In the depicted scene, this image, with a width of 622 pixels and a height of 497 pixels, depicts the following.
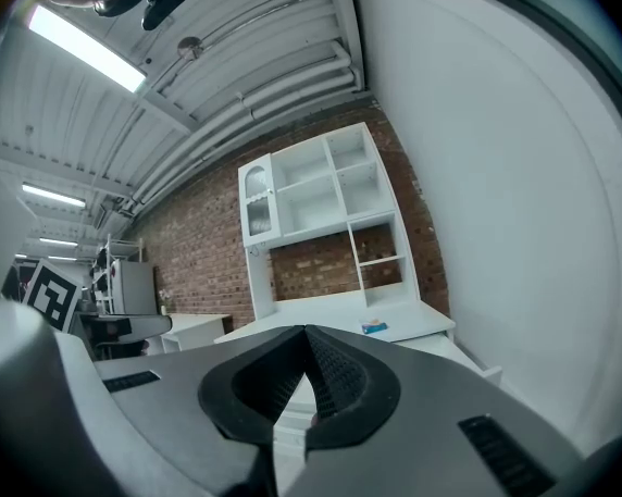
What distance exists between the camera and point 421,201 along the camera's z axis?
104.5cm

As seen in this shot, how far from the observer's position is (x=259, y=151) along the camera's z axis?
148.1 centimetres

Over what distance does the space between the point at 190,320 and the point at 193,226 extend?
3.397ft

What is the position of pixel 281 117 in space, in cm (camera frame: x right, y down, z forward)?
(-31.1, -134.4, 141.0)

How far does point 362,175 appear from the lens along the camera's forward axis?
1006 mm

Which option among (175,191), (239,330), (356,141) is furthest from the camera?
(175,191)

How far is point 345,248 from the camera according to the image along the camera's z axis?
1.168 m

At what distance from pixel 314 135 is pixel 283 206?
81.0 centimetres

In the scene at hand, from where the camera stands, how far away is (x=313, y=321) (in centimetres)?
81.2

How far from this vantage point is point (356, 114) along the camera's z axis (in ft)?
4.052

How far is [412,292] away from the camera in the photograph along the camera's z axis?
0.778 meters

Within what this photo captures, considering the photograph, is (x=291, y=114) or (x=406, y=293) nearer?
(x=406, y=293)

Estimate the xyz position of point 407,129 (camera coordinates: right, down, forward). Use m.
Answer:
(0.692, -0.848, 0.921)

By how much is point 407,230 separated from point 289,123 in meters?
1.499

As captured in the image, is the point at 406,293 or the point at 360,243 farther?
the point at 360,243

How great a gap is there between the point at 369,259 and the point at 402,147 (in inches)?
37.84

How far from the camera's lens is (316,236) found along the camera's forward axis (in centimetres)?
115.0

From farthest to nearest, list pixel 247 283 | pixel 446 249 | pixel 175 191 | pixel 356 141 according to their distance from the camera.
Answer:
pixel 175 191 > pixel 247 283 > pixel 356 141 > pixel 446 249

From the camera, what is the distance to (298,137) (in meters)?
1.370

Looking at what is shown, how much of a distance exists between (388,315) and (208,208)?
1.898 metres

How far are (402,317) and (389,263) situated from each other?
533 millimetres

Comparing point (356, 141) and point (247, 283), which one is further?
point (247, 283)

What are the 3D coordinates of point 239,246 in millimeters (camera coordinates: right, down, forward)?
(-651, -18, 1433)
